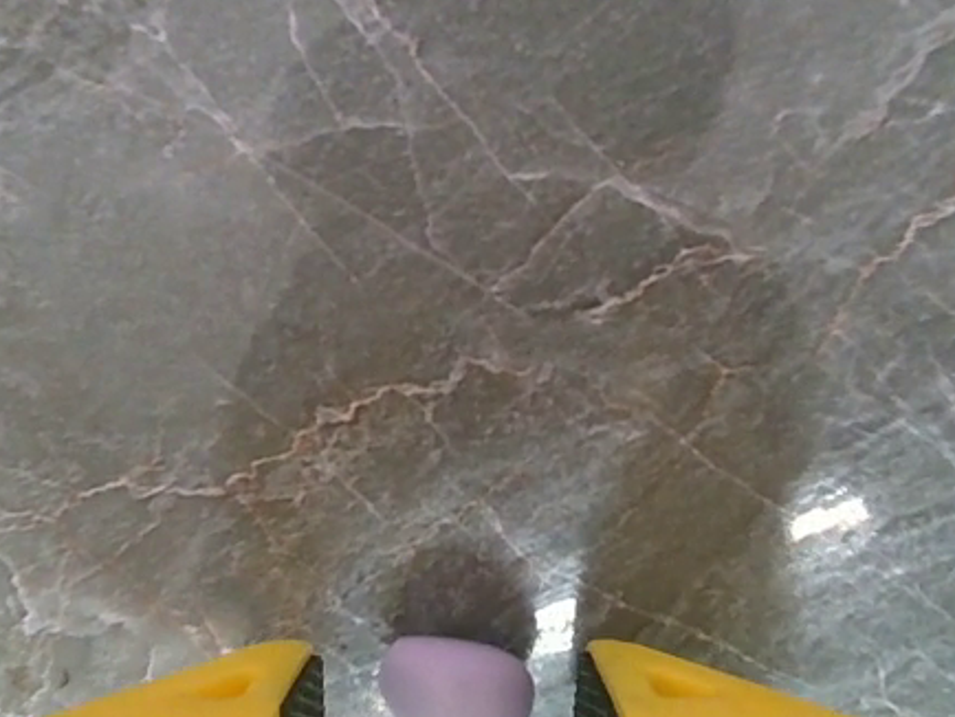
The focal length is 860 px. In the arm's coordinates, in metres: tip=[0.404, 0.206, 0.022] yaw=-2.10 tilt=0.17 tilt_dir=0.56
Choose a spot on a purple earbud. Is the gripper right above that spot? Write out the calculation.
Purple earbud: pixel (460, 693)
Going straight down, the gripper lands at: (450, 679)
Gap right in the picture ≈ 0.003 m
Gap up in the picture ≈ 0.005 m
Picture right, in the arm's axes = (cos(yaw), sin(yaw)) = (cos(-2.10), sin(-2.10)) = (-0.505, -0.863)
Picture up, in the arm's axes = (-sin(yaw), cos(yaw)) = (0.863, -0.505)
Move = gap right × picture right + gap up × picture up = 0.003 × (-0.505, -0.863) + 0.005 × (0.863, -0.505) = (0.003, -0.005) m
New position = tip + move = (0.404, 0.206) + (0.003, -0.005) = (0.407, 0.201) m
Distance to move = √(0.003² + (-0.005)²) = 0.006 m
Lined up (within 0.02 m)? 0.006 < 0.02, so yes
